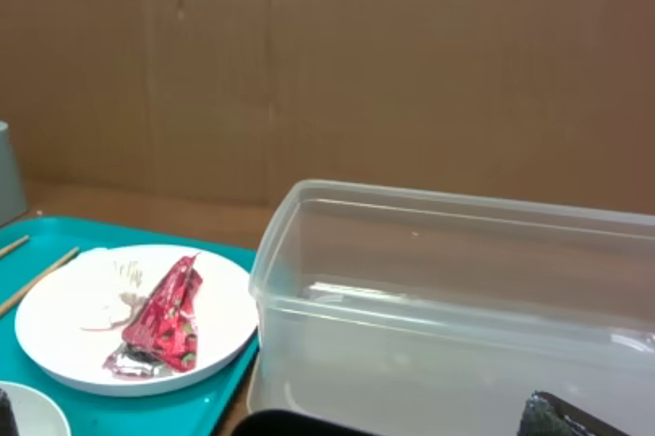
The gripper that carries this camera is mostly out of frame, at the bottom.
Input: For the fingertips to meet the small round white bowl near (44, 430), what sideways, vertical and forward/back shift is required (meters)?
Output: Left by 0.118 m, down by 0.144 m, forward by 0.136 m
